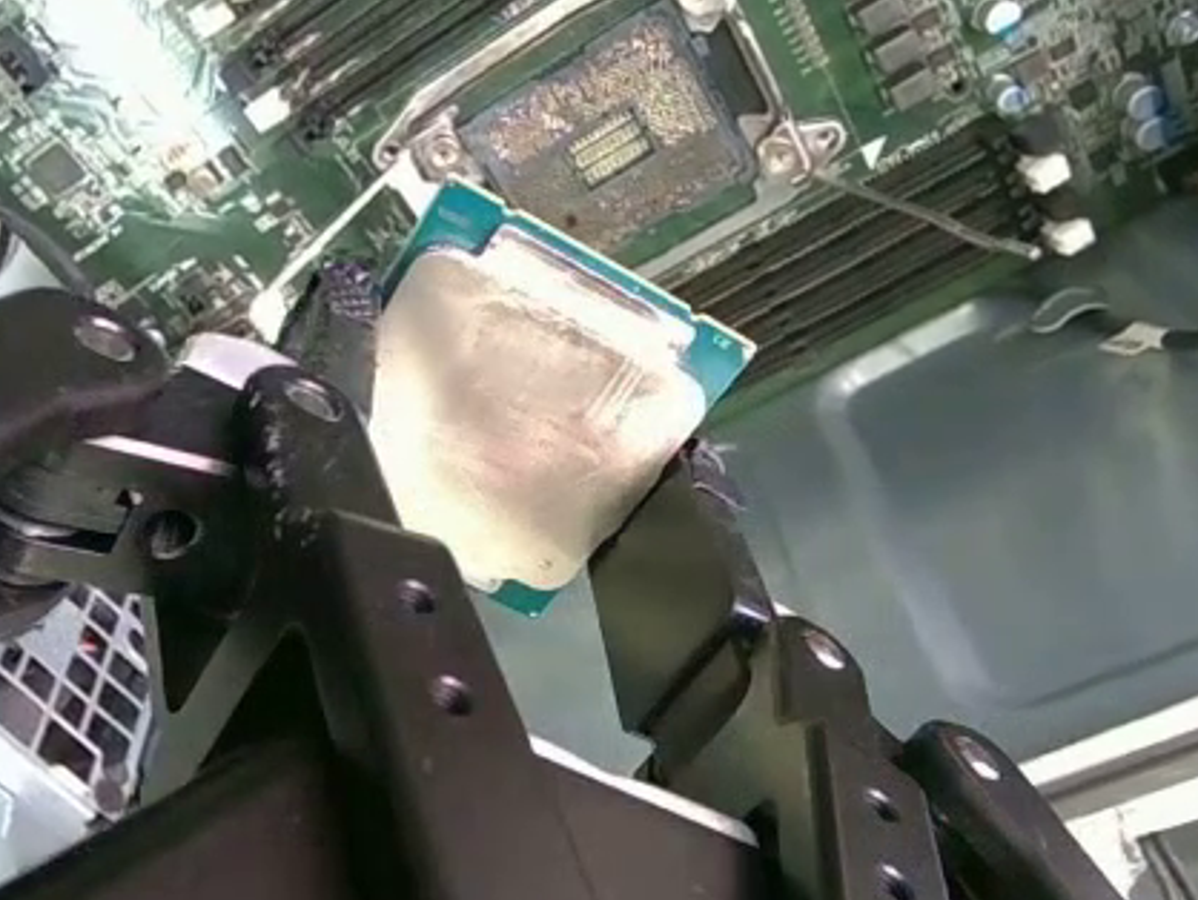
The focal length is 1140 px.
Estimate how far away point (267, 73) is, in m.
0.268
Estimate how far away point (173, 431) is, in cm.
10.8
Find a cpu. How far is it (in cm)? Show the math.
Position in the image: (540, 417)
Opposite edges: (376, 327), (652, 486)
Size in pixels = sqrt((652 - 376)^2 + (486 - 327)^2) = 319 px
Physical size: about 4.2 cm
Depth = focal length * physical size / size in pixels = 1140 * 4.2 / 319 = 15.0 cm
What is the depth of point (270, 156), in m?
0.289
